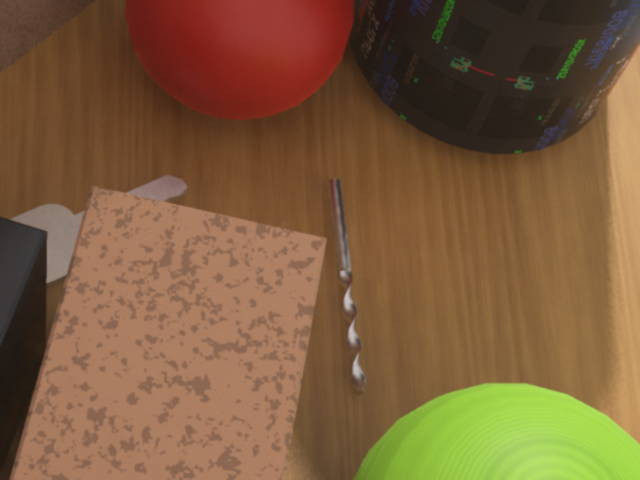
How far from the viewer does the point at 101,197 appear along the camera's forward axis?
308 millimetres

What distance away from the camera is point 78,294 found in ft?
0.972

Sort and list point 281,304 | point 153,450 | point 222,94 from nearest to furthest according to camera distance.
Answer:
point 153,450
point 281,304
point 222,94

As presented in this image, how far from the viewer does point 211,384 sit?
292 mm

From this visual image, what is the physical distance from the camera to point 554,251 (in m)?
0.398

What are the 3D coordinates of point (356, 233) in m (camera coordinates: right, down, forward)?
(0.010, -0.002, 0.389)

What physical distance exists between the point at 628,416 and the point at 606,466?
0.088 meters

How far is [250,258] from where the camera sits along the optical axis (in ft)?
1.008

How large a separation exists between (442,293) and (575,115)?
0.207 ft

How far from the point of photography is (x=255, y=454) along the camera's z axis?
287mm

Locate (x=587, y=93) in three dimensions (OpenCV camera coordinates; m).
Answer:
(0.073, -0.040, 0.385)

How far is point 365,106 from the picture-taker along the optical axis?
0.409 metres

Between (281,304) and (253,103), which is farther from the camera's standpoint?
(253,103)

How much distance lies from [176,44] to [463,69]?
7.6 cm

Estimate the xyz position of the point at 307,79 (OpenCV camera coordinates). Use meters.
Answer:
(-0.003, -0.042, 0.370)

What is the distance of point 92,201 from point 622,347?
15.9 cm

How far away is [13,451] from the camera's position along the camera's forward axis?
0.344 m

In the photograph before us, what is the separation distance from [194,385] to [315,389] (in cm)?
7.8

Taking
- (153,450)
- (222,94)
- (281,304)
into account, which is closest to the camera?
(153,450)

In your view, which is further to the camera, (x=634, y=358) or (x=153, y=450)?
(x=634, y=358)

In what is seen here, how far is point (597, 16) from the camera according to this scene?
0.347m

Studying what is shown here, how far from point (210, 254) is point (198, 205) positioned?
80 mm
